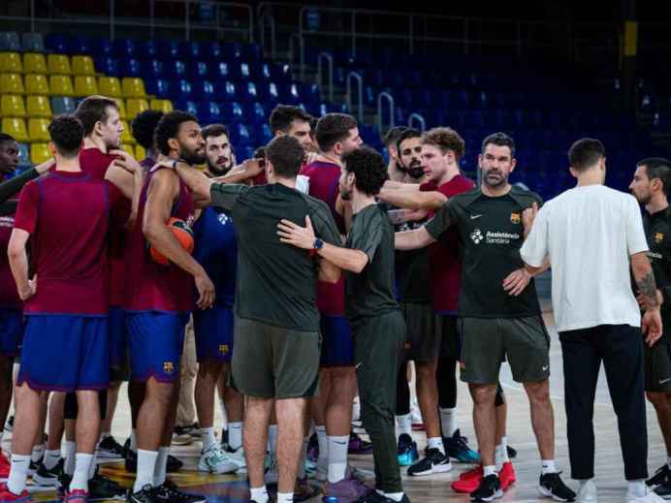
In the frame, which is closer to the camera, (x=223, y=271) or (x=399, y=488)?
(x=399, y=488)

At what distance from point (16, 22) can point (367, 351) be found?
18351mm

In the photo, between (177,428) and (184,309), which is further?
(177,428)

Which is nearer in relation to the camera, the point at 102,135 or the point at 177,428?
the point at 102,135

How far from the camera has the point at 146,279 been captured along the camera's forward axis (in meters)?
7.58

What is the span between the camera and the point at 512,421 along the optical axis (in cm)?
1088

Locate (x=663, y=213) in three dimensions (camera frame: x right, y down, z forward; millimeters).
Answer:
(2021, -233, 8118)

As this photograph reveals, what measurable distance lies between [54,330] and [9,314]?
1.62 m

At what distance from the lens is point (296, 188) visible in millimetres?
7289

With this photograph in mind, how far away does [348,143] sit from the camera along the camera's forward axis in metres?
8.23

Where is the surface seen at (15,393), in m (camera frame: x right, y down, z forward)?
(-1.85, 0.82, 7.46)

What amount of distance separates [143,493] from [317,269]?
160 cm

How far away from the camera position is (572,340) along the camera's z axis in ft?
24.6

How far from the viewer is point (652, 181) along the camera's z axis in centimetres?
804

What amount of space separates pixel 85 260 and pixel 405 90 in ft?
60.0

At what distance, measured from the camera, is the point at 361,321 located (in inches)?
293

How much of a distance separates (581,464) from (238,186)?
8.17 feet

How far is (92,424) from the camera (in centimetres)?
735

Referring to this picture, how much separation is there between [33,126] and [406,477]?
1297cm

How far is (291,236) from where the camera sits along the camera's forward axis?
703 centimetres

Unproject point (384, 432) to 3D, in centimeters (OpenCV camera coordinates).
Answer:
(27, 101, 730)
